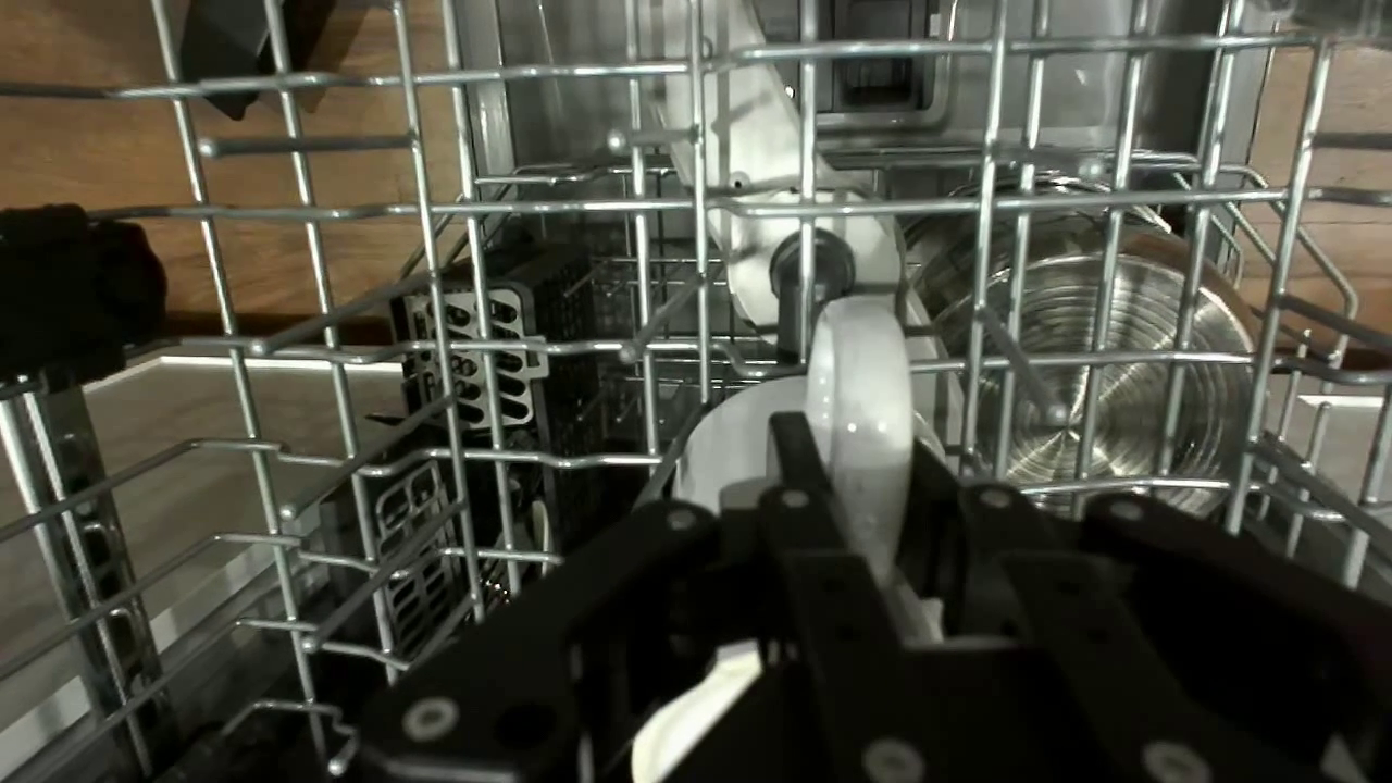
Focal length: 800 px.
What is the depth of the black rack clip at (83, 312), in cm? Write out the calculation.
True span ≈ 5.7 cm
Opposite edges: (83, 210), (83, 383)
Span in the image = 383 - 210 = 173 px
Distance from the camera = focal length * true span / span in the image = 800 * 5.7 / 173 = 26.4 cm
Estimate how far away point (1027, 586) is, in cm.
9.9
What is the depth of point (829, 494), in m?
0.148
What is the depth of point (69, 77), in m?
0.918
